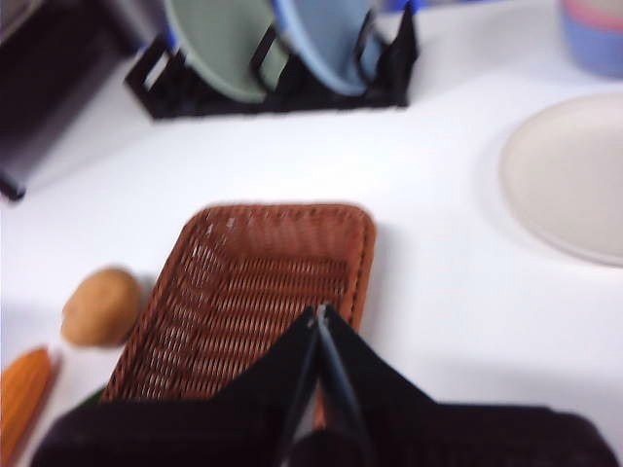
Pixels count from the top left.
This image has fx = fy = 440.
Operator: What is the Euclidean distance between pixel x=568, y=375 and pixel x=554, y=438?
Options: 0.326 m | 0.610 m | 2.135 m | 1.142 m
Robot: 0.326 m
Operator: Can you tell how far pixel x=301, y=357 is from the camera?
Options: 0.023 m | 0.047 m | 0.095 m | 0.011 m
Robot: 0.095 m
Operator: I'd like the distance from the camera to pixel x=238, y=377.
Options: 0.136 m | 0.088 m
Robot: 0.088 m
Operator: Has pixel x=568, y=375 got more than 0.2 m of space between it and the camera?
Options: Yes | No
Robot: Yes
